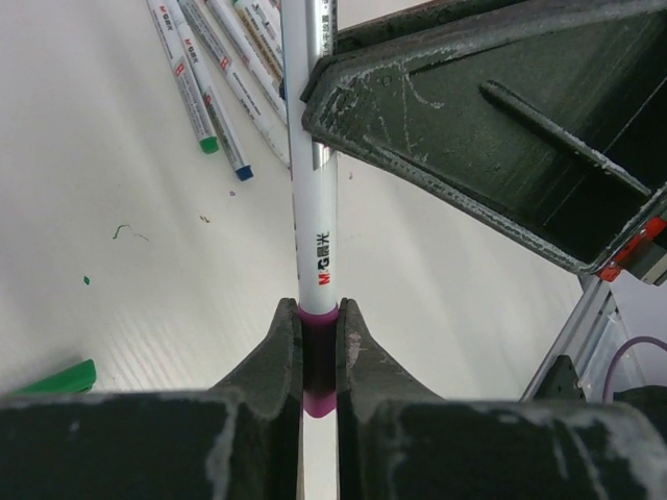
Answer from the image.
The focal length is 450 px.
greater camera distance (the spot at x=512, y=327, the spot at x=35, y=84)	the spot at x=512, y=327
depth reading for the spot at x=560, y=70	9.4 centimeters
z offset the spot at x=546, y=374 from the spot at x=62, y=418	46.7 centimeters
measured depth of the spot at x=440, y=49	8.2 centimeters
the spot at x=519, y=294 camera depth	49.6 centimeters
